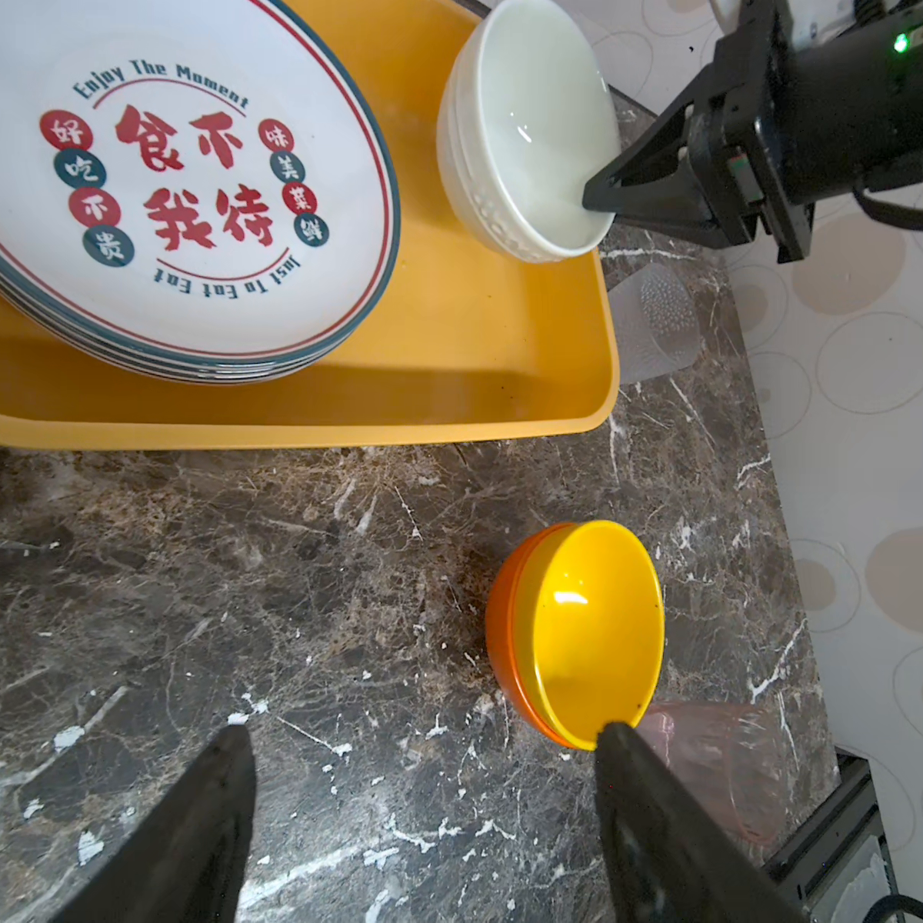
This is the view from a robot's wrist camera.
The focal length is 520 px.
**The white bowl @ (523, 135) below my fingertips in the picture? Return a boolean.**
false

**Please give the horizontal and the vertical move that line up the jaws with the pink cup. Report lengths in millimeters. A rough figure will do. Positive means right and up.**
183, -205

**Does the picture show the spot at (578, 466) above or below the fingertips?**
above

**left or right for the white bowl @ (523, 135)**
right

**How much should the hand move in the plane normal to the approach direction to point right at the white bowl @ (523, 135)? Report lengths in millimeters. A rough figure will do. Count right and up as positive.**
62, 111

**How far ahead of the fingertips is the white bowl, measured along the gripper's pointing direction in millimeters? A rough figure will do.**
282

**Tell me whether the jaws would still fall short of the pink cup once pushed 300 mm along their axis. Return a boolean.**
false

